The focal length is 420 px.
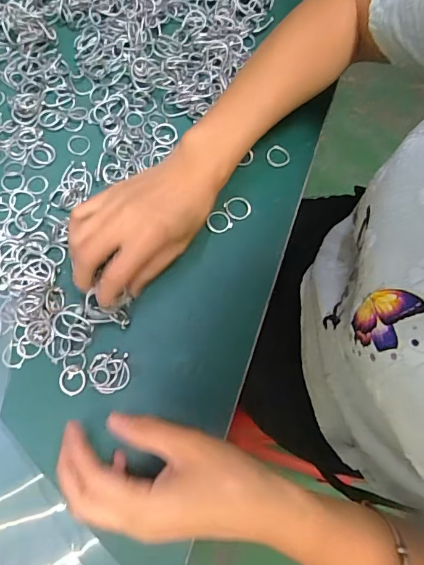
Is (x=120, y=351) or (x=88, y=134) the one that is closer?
(x=120, y=351)

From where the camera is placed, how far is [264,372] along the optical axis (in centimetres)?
50.1

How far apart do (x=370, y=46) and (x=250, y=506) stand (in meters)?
0.365

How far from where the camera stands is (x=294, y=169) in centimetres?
40.9

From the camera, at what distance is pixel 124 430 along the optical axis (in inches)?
10.67

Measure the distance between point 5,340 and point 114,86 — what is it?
0.864ft

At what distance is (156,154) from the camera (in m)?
0.383

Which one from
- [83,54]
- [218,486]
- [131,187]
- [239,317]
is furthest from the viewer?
[83,54]

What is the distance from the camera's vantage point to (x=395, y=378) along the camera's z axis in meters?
0.252

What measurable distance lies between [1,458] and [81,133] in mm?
284

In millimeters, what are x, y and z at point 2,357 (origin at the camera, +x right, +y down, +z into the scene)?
(-163, 58, 318)

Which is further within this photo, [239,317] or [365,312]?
[239,317]

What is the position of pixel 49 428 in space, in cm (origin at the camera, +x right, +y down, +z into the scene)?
(-12.1, 10.8, 31.2)

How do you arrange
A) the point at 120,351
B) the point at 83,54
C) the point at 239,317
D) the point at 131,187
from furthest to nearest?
1. the point at 83,54
2. the point at 239,317
3. the point at 120,351
4. the point at 131,187

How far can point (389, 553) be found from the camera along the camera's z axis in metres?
0.298

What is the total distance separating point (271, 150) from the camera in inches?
15.96

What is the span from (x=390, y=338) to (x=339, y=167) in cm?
124.1

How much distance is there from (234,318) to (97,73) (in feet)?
0.925

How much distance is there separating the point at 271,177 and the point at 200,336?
0.166m

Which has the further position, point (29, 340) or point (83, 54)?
point (83, 54)

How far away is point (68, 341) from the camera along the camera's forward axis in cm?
32.5

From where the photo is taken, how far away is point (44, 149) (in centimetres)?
37.2

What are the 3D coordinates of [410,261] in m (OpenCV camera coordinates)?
(0.115, -0.013, 0.259)
